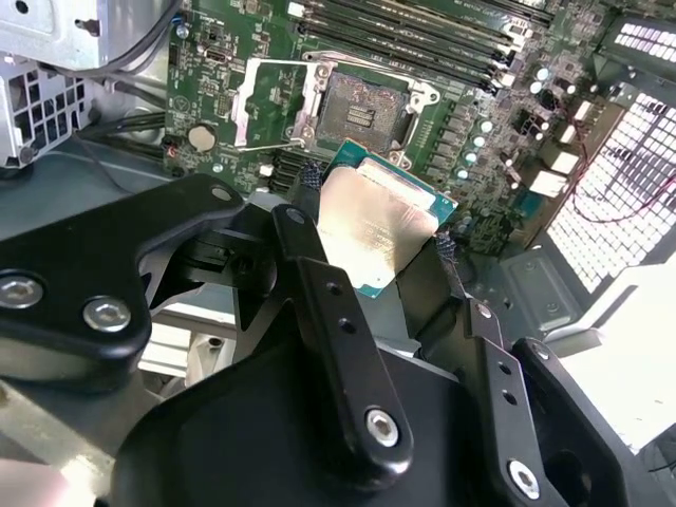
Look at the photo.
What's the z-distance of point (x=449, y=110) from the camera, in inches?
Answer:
About 12 in.
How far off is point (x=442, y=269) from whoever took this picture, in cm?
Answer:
14 cm from the camera.
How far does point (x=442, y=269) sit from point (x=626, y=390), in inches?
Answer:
Around 9 in, point to point.
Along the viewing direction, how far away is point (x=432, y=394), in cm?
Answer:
That's 8 cm.
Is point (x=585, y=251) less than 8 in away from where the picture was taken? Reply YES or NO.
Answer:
NO
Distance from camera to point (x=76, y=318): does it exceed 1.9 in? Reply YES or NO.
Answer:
YES
